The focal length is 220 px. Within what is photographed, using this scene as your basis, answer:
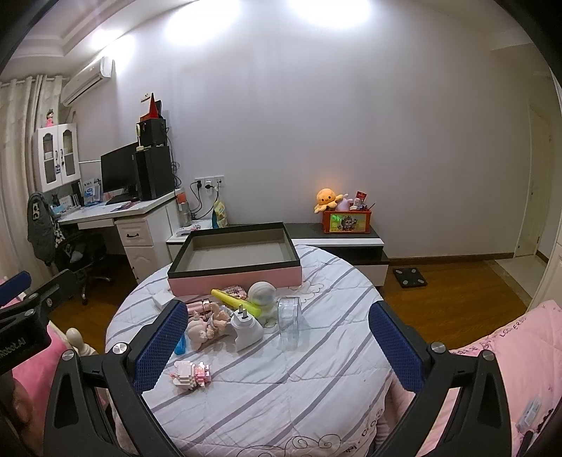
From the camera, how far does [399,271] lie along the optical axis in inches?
64.15

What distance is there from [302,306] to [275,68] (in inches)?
62.59

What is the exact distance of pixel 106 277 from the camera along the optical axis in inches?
62.14

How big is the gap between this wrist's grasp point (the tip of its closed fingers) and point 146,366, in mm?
85

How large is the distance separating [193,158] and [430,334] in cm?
208.6

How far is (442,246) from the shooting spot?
1.627m

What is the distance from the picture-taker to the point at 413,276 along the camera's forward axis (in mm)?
1548

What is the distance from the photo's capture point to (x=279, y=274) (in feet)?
1.439

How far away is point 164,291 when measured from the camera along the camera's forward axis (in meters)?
0.414

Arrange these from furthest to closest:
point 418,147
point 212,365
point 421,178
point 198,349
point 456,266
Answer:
point 456,266
point 421,178
point 418,147
point 198,349
point 212,365

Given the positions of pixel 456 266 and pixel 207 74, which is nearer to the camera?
pixel 207 74

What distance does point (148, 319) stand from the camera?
0.357 meters

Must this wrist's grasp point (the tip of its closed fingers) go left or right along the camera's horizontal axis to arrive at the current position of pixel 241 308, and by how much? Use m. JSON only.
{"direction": "left", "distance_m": 0.055}

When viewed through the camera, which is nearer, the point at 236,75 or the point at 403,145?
the point at 236,75

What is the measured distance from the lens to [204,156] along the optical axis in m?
1.518

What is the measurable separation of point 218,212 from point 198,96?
94.3 cm

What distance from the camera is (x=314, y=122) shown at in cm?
135.8

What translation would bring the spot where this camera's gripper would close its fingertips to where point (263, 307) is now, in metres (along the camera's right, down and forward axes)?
(-0.024, 0.076, 0.228)

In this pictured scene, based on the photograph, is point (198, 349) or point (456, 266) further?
point (456, 266)

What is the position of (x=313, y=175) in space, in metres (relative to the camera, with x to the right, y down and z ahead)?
(0.269, -0.475, 1.520)

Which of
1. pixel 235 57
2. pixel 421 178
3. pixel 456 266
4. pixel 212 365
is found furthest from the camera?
pixel 456 266

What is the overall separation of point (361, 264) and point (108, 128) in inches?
99.71

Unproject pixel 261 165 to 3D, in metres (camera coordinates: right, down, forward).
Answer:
(-0.116, -0.551, 1.520)

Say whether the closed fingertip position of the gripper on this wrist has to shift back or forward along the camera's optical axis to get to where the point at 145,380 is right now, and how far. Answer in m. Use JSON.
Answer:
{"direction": "back", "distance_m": 0.070}

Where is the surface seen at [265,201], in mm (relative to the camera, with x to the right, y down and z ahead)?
(-88, -303, 1630)

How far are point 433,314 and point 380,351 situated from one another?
1311 millimetres

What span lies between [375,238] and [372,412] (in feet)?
4.240
